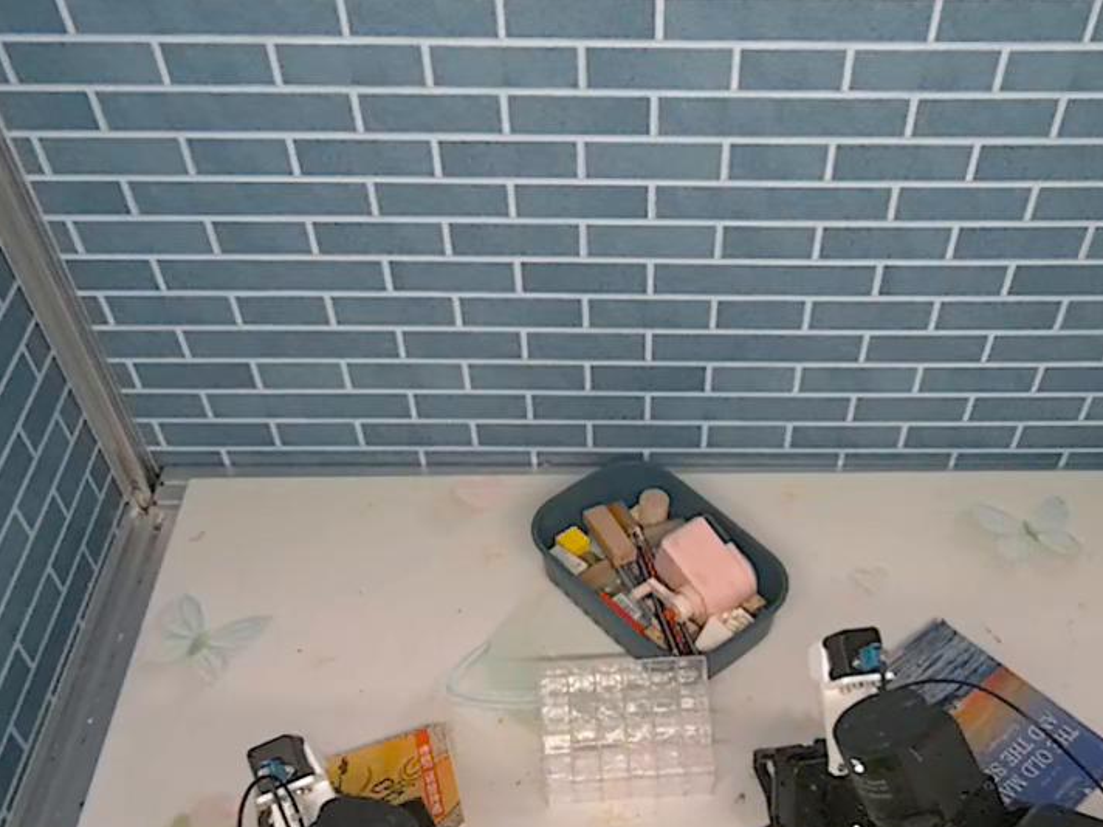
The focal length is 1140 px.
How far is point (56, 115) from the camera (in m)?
0.95
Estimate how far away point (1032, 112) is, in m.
0.96
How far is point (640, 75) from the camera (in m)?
0.93
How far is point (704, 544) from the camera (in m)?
1.07
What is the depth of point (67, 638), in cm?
114.3
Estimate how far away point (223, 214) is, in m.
1.03
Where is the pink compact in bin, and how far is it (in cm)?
(694, 559), 106.8 cm
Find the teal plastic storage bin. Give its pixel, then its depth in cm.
(645, 553), 111.8 cm
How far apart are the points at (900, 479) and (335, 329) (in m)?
0.62
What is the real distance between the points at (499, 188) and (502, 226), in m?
0.04
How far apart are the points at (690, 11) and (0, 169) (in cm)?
59.5
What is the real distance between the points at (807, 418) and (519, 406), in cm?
30.6
